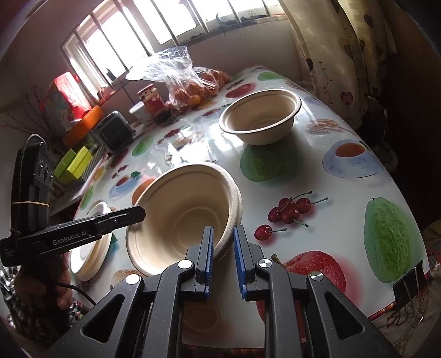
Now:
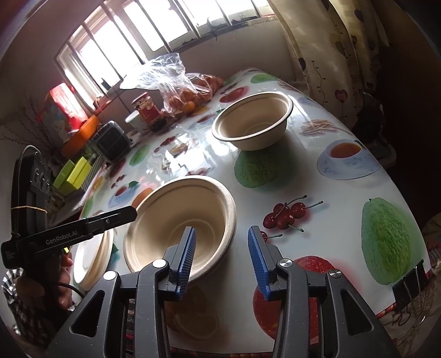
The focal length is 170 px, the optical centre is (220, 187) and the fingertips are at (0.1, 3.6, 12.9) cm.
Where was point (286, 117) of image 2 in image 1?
[294, 114]
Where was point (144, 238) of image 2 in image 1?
[147, 229]
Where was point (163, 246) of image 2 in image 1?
[167, 237]
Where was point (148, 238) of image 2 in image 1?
[151, 229]
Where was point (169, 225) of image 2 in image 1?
[173, 214]
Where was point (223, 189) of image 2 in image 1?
[228, 178]
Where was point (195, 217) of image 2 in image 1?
[199, 205]
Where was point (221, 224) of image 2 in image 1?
[225, 213]
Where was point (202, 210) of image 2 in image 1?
[206, 198]
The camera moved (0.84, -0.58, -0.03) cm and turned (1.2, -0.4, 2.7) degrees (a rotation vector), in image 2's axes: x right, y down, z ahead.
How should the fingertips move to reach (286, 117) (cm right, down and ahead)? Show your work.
In image 1: (294, 114)
Lens distortion: too large to triangulate
Depth ≈ 18.9 cm
Right of the camera ≈ 8.3 cm
Down from the camera ≈ -8.8 cm
From the fingertips = (right, down, depth) - fingertips = (8.3, -8.8, 18.9) - (0.1, 3.6, 12.9) = (8.2, -12.4, 6.0) cm
Would the fingertips close on that exact spot? no
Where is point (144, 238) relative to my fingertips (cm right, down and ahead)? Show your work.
In image 1: (147, 229)
Lens distortion: too large to triangulate
Depth ≈ 18.6 cm
Right of the camera ≈ -9.2 cm
Down from the camera ≈ 6.2 cm
From the fingertips = (right, down, depth) - fingertips = (-9.2, 6.2, 18.6) - (0.1, 3.6, 12.9) = (-9.3, 2.6, 5.7) cm
Would the fingertips close on that exact spot? no
